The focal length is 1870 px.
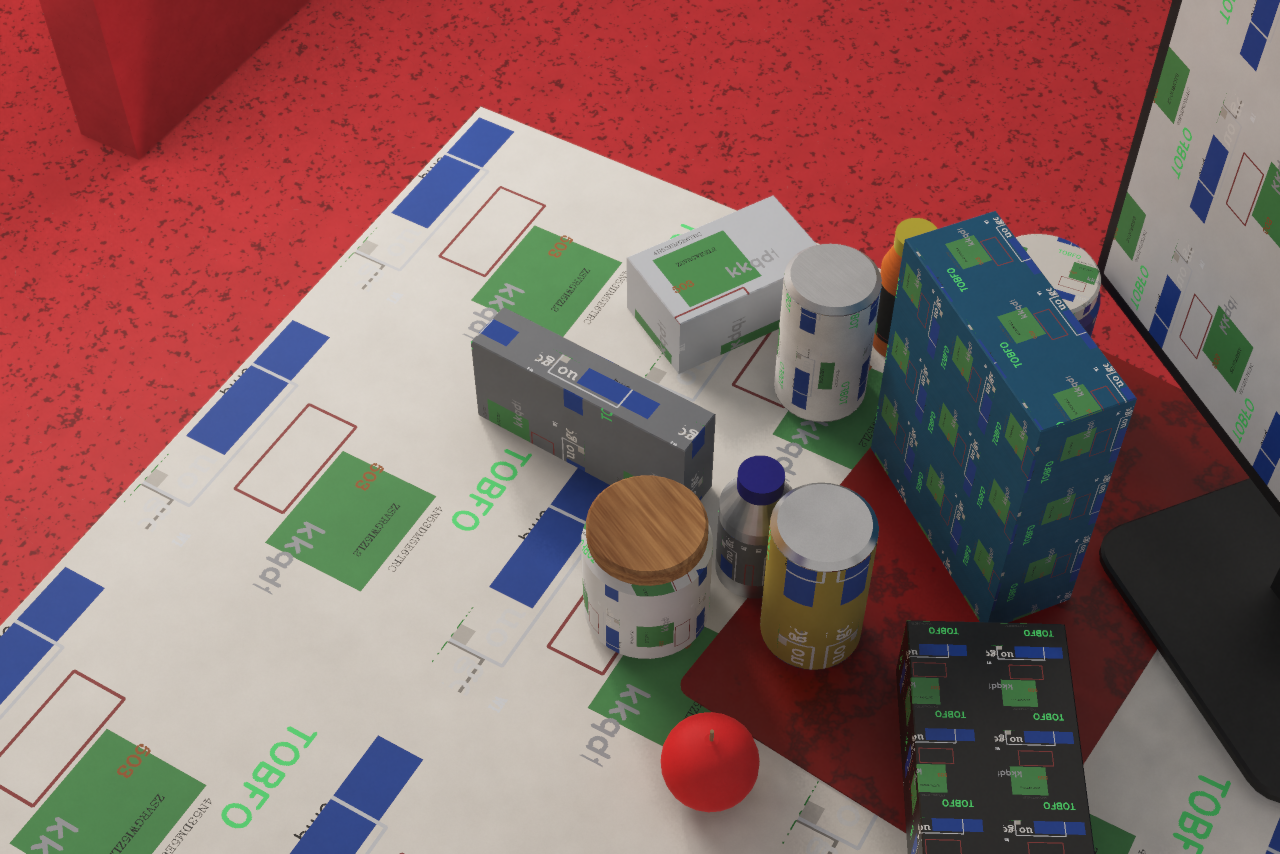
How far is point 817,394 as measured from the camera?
1.310 m

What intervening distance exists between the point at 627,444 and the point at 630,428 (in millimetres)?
19

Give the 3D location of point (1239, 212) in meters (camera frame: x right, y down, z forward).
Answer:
(0.360, -0.129, 1.124)

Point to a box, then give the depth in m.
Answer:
(715, 283), 1.346 m

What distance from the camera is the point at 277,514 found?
128.8cm

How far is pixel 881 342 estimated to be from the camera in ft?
4.491

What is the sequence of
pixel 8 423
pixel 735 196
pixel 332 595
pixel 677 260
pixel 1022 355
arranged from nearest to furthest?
pixel 1022 355 < pixel 332 595 < pixel 677 260 < pixel 8 423 < pixel 735 196

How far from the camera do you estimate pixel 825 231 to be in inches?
98.66

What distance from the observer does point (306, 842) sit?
44.77 inches

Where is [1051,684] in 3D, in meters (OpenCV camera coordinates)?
(0.249, 0.156, 1.133)

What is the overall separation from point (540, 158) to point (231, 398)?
0.329m

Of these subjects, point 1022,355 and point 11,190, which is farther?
point 11,190

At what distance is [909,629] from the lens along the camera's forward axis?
3.797 ft

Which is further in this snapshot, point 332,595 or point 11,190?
point 11,190

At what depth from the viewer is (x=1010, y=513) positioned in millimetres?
1134

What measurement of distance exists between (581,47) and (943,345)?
168.5cm

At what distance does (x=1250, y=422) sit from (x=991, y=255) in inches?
7.95

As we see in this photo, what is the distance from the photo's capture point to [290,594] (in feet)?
4.094
